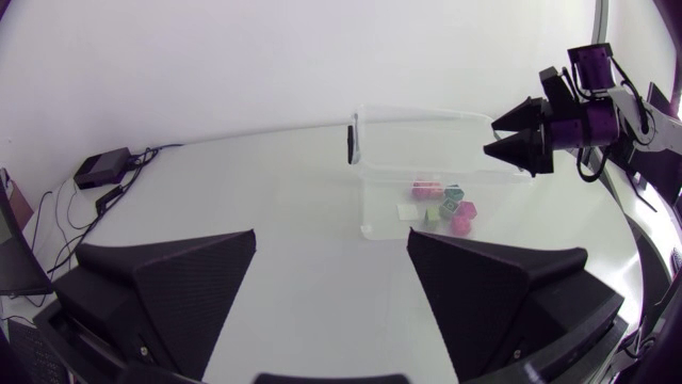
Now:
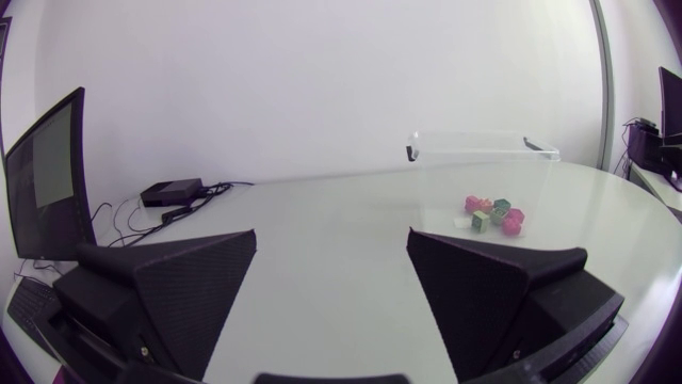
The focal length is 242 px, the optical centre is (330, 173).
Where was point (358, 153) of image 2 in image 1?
[294, 102]
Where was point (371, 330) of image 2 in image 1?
[310, 348]
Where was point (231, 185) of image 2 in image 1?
[159, 149]
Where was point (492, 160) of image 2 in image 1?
[454, 175]
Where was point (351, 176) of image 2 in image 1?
[286, 128]
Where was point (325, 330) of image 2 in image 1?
[268, 348]
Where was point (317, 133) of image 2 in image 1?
[245, 83]
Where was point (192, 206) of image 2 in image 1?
[122, 185]
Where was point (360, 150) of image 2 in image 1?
[296, 100]
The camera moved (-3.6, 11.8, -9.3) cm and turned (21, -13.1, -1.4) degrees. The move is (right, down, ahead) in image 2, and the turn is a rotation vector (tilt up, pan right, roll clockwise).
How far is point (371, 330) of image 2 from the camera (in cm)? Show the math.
Match in image 1: (310, 348)
Lens distortion: too large to triangulate
Depth by eye ~ 25.6 cm
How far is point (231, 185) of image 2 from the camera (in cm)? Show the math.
Match in image 1: (159, 149)
Lens distortion: too large to triangulate
Depth by eye ~ 82.0 cm
